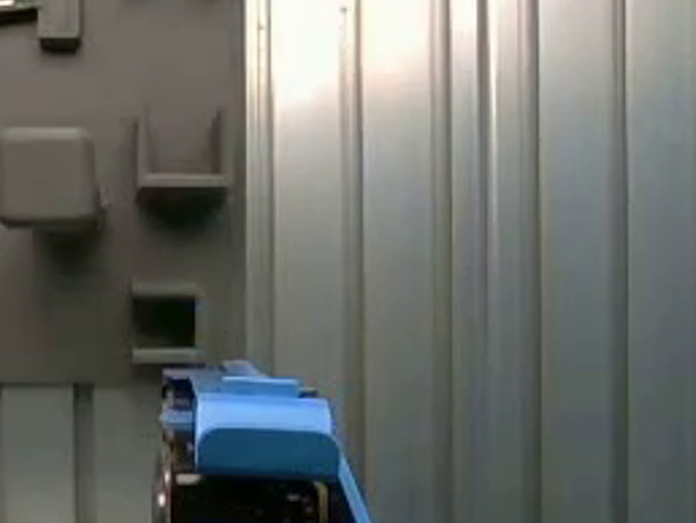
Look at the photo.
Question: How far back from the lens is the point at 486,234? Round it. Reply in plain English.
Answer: The distance from the camera to the point at 486,234 is 19 inches.

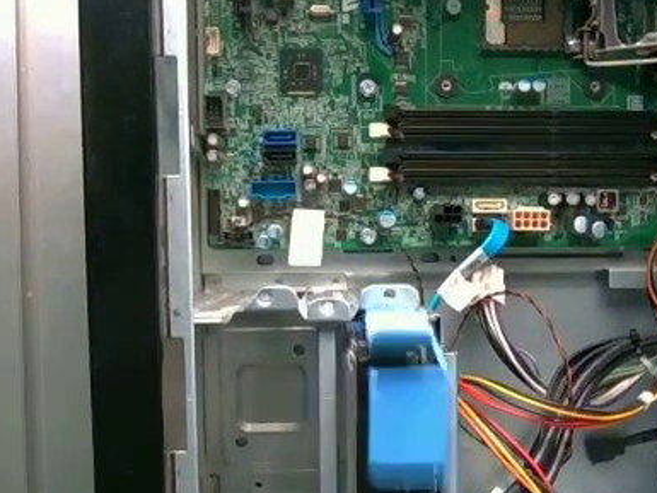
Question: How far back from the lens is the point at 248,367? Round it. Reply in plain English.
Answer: The distance from the camera to the point at 248,367 is 14 inches.

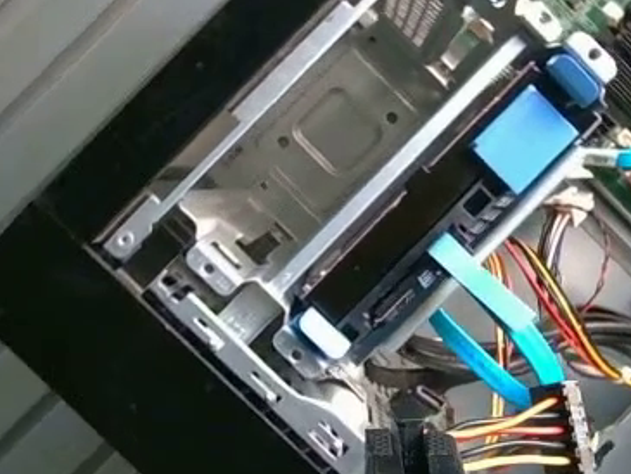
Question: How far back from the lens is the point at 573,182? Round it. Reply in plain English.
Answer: The distance from the camera to the point at 573,182 is 14 inches.

